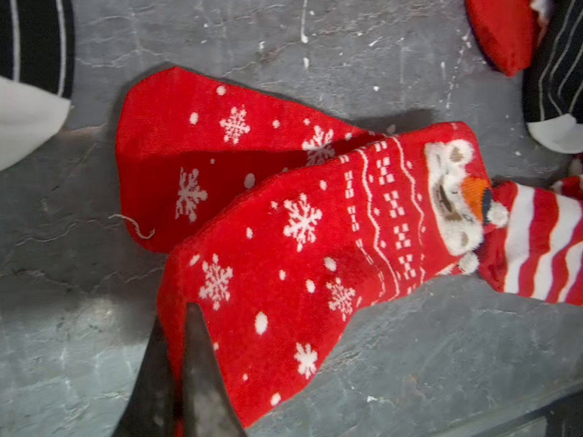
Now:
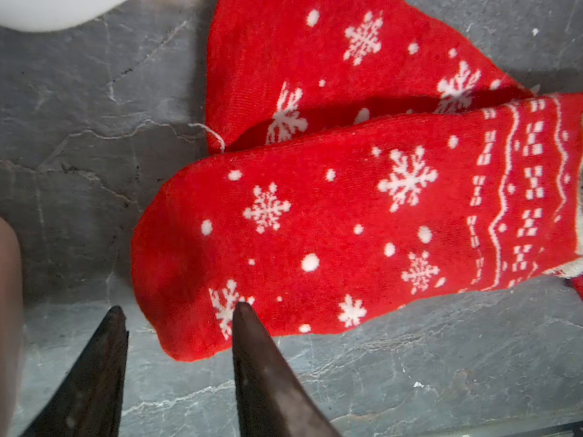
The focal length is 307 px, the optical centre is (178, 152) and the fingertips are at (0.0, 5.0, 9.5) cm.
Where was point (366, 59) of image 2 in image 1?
[242, 138]
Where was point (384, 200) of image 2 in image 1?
[291, 243]
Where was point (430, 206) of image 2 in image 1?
[325, 238]
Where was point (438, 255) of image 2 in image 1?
[347, 277]
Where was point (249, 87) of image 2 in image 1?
[154, 178]
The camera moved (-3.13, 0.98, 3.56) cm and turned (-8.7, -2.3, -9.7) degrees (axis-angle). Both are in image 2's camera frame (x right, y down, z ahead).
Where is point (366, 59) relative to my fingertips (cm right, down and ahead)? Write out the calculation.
Same point in image 1: (242, 138)
Lens distortion: small
Corrected for the turn = (242, 138) rotated by (8.7, 2.3, 9.7) degrees = (262, 103)
Disparity in x = 262 - 366 = -104 px
Pixels from centre = 262 - 178 = 84 px
Depth = (focal length * move right - pixels from centre * move ahead) / disparity = (307 * (-3.13) - 84 * 3.56) / (-104) = (-960.91 - 299.04) / (-104) = -1259.95 / (-104) = 12.1 cm
Right of the camera ≈ 7.4 cm
Down from the camera ≈ -3.4 cm
Offset = (right, down, depth) - fingertips = (7.4, -3.4, 12.1) - (0.0, 5.0, 9.5) = (7.4, -8.4, 2.6) cm
Would the fingertips close on that exact spot? no
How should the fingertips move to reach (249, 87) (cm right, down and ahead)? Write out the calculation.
Same point in image 1: (154, 178)
Lens distortion: small
Corrected for the turn = (154, 178) rotated by (8.7, 2.3, 9.7) degrees = (166, 128)
Disparity in x = 166 - 249 = -83 px
Pixels from centre = 166 - 178 = -12 px
Depth = (focal length * move right - pixels from centre * move ahead) / disparity = (307 * (-3.13) - (-12) * 3.56) / (-83) = (-960.91 - (-42.72)) / (-83) = -918.19 / (-83) = 11.1 cm
Right of the camera ≈ 2.5 cm
Down from the camera ≈ -2.2 cm
Offset = (right, down, depth) - fingertips = (2.5, -2.2, 11.1) - (0.0, 5.0, 9.5) = (2.5, -7.2, 1.6) cm
Would the fingertips close on that exact spot? no
